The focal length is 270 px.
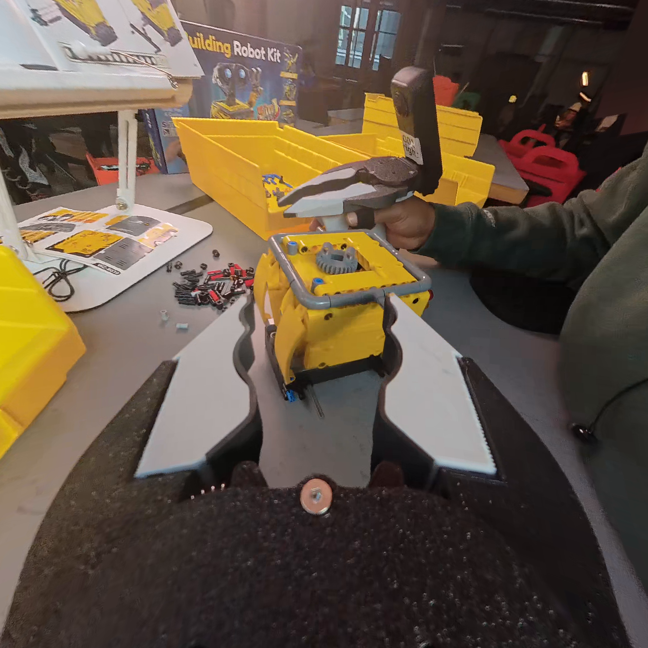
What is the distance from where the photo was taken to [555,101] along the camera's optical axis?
415.2 centimetres

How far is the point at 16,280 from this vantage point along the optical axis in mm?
160

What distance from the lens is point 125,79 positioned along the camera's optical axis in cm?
24.5

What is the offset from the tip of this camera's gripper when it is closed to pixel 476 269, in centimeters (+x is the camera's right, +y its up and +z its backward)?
(23.1, 6.9, -26.1)

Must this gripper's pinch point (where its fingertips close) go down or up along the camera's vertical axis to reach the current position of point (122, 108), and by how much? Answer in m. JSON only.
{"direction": "up", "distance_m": 0.198}

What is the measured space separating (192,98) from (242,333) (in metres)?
0.614

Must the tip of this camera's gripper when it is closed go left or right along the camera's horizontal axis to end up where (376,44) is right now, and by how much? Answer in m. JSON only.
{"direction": "right", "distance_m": 0.764}

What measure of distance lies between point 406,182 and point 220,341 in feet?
0.939

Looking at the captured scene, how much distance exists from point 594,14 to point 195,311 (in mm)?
6564

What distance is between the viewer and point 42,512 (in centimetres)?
14.9

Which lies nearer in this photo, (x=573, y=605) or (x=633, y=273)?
(x=573, y=605)

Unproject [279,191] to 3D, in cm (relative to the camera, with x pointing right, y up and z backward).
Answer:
(-8.6, 25.4, -52.3)

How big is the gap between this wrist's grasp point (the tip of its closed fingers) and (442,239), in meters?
0.276

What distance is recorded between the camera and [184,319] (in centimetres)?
26.9

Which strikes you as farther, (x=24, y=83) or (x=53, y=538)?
(x=24, y=83)

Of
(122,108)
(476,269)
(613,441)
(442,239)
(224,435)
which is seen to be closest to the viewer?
(224,435)

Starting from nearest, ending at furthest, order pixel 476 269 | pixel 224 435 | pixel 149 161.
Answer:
pixel 224 435 < pixel 476 269 < pixel 149 161

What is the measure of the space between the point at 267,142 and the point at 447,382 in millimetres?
655

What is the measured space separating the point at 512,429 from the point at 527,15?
6325 mm

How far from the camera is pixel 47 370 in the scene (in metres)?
0.168

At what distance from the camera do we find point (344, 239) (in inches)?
8.33

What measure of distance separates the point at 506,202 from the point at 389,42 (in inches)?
199.65

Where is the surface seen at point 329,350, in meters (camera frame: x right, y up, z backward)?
(0.004, -0.018, -0.185)

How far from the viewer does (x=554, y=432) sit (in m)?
0.229

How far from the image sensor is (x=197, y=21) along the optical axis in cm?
49.6

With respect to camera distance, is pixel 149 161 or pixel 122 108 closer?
pixel 122 108

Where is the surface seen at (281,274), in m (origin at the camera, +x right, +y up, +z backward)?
(-0.029, 0.035, -0.190)
